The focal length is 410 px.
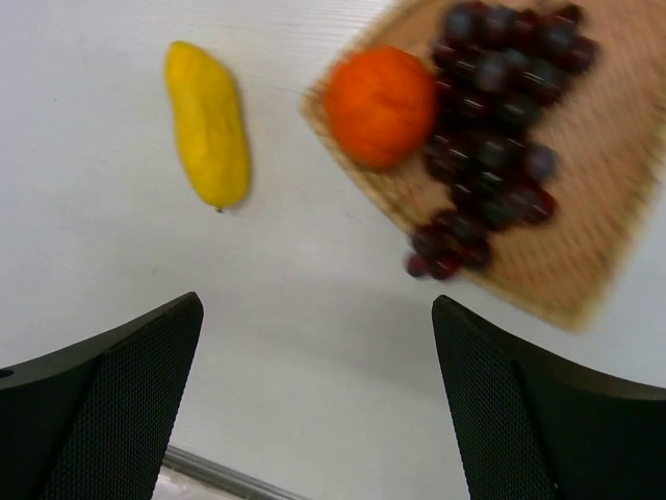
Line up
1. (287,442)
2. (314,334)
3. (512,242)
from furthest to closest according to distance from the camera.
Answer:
(287,442) > (314,334) > (512,242)

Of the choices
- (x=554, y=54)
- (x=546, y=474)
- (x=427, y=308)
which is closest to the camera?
(x=546, y=474)

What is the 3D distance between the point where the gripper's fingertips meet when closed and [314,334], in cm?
21.3

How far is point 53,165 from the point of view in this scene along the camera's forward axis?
390 millimetres

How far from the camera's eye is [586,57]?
0.214m

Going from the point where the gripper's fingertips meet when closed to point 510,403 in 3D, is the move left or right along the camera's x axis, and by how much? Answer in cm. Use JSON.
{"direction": "right", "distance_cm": 4.3}

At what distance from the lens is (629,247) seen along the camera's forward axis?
0.267 meters

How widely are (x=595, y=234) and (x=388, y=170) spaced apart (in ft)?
0.446

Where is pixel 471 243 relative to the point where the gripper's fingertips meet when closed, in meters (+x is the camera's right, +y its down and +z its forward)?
(0.093, -0.025, 0.106)

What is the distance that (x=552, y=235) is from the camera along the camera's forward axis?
259mm

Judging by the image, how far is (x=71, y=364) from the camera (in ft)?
0.274

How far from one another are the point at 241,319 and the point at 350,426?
0.139 m

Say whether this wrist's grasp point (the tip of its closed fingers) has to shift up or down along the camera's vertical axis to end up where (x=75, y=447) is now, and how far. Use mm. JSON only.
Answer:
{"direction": "down", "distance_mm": 21}

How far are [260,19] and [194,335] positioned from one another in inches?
9.98

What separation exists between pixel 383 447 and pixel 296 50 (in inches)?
13.29

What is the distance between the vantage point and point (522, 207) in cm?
24.0

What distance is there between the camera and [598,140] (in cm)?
24.8

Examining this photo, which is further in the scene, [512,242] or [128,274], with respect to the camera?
[128,274]

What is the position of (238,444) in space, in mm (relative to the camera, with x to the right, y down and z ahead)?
(-97, 194, 417)

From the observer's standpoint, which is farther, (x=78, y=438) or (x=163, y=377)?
(x=163, y=377)

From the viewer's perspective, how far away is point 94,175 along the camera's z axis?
0.379 meters

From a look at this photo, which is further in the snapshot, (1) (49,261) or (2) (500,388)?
(1) (49,261)

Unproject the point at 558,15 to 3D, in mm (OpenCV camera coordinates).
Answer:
(122, -131, 218)

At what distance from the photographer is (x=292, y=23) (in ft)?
0.955

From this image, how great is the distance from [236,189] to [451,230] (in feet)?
0.523

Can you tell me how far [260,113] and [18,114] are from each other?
0.257m

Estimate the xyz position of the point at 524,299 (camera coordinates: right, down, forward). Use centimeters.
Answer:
(12.8, 2.9, 27.2)
